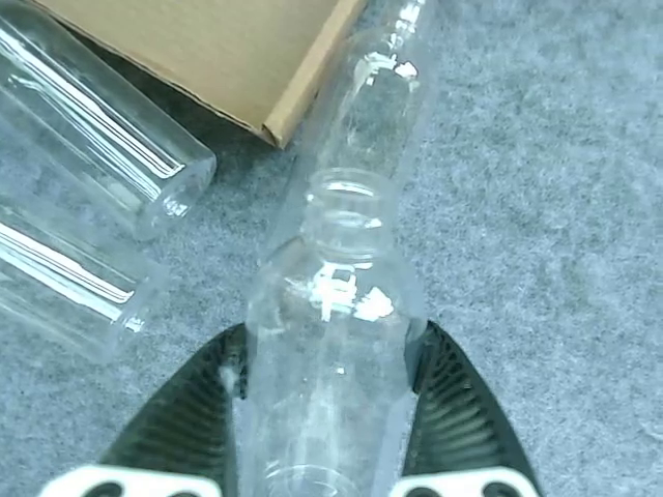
Prompt: please estimate depth for the point at 163,320
In centimetres, please.
Response: 19.6 cm.

Prompt: Give me the depth of the point at 612,273. In centimetres, please.
Response: 20.1 cm.

Prompt: Report the depth value at the point at 601,399. In centimetres, please.
Response: 20.5 cm.

Prompt: Depth reading at the point at 620,229? In centimetres, please.
Response: 20.0 cm.

Prompt: Using depth, how far is the point at 431,70 from the point at 601,399? In centimetres, please.
Response: 16.0 cm.

